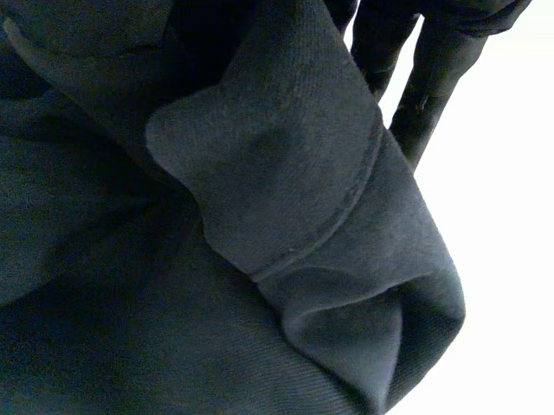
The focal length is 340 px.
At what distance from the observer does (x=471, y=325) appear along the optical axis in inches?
19.69

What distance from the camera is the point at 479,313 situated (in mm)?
502
